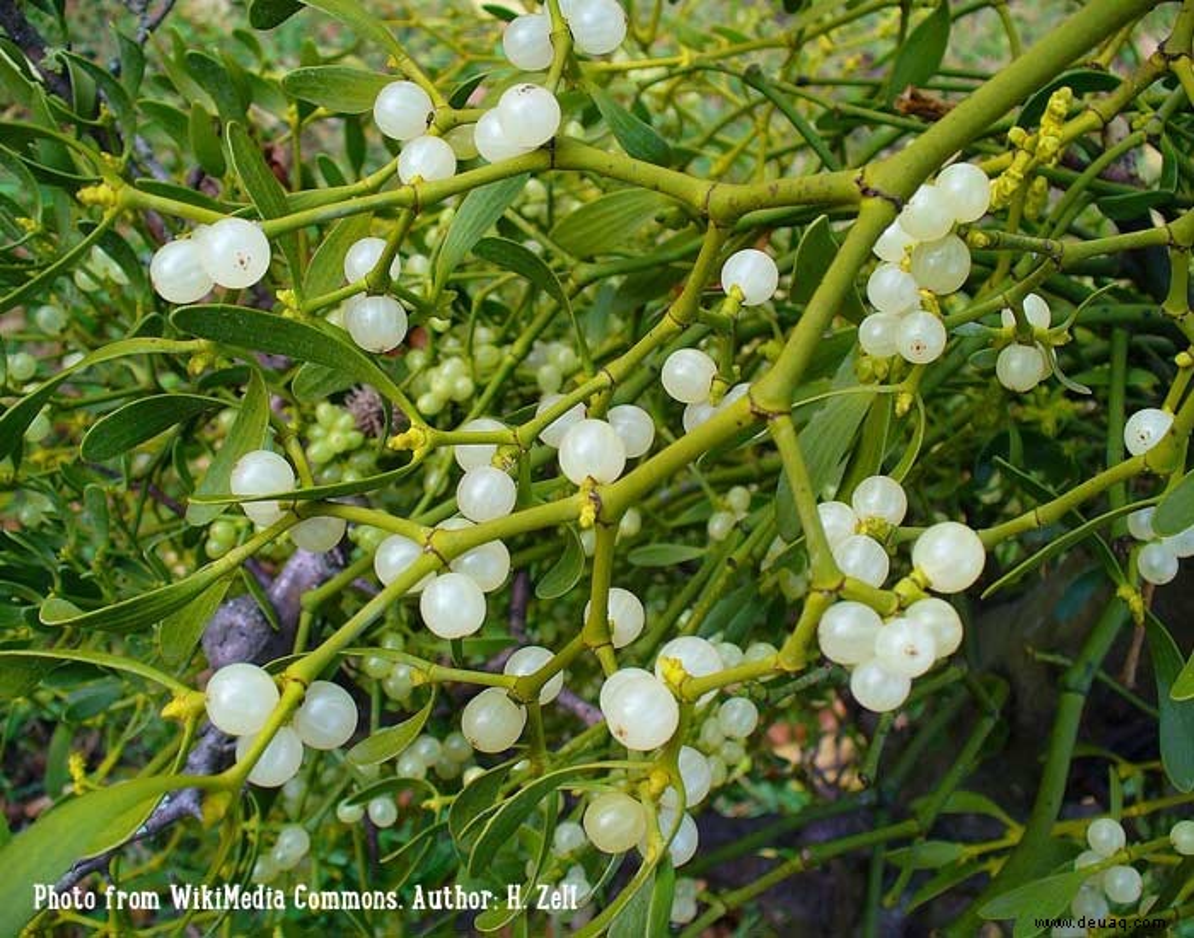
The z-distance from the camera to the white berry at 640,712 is 20.2 cm.
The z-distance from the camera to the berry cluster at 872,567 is 21.1 cm.
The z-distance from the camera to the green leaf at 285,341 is 20.5 cm.
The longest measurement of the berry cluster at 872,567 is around 2.7 cm.
